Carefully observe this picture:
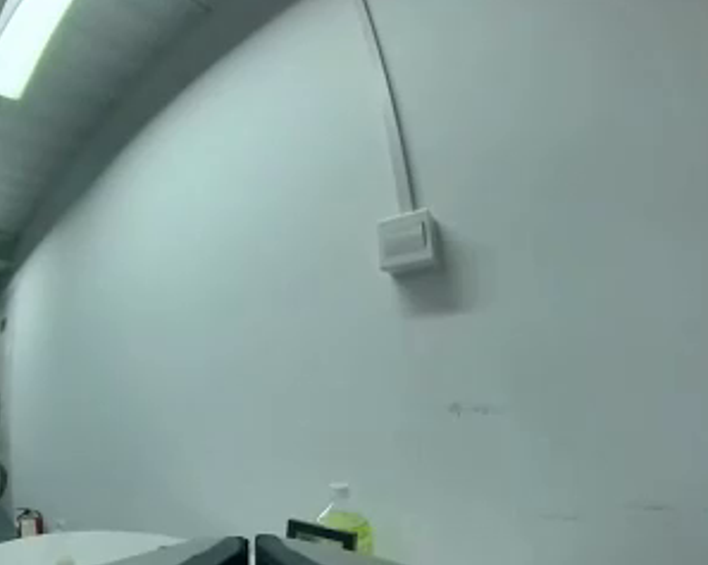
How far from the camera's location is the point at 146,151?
1.278m

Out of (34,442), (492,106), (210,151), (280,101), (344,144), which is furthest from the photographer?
(34,442)

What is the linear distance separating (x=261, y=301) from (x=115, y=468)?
2.824ft

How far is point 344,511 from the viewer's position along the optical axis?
492 millimetres

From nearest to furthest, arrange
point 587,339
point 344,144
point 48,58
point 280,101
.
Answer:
point 587,339 → point 344,144 → point 280,101 → point 48,58

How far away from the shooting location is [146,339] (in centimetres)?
99.9

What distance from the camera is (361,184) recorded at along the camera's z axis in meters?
0.736

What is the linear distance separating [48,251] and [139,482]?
5.894 feet

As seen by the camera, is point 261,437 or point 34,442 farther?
point 34,442

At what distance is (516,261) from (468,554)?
44.9 centimetres

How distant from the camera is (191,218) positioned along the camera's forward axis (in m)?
1.007

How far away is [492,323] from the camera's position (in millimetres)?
558

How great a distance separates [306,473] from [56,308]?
1774 mm

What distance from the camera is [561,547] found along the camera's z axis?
1.362 feet

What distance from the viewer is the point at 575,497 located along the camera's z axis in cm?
43.3

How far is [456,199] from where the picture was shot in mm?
636

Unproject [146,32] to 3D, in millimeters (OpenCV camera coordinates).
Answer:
(-834, -1177, 1351)

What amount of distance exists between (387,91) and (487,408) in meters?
0.630

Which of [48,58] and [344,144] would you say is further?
[48,58]

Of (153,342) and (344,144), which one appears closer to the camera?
(344,144)

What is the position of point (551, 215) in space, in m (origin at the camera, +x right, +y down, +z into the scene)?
(0.301, -0.107, 0.557)

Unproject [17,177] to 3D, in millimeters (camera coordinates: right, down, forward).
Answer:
(-2226, -872, 1850)

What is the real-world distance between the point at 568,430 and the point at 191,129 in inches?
50.29
